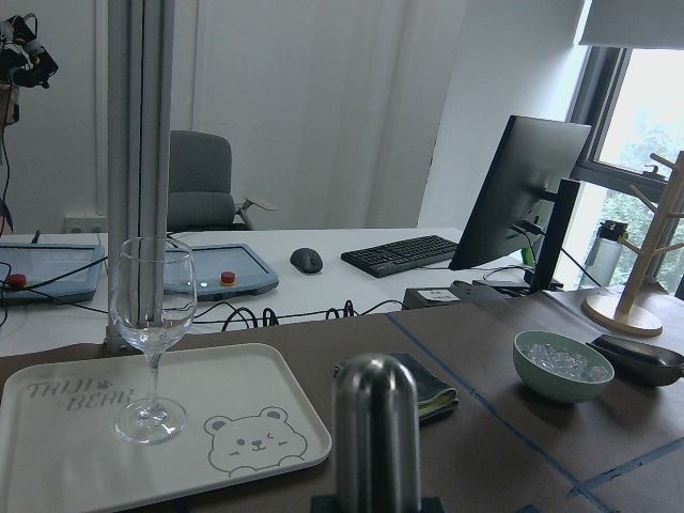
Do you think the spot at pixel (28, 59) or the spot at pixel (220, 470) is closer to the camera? The spot at pixel (220, 470).
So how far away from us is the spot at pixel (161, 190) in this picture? 0.571 m.
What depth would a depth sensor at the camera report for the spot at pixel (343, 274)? 1.273 m.
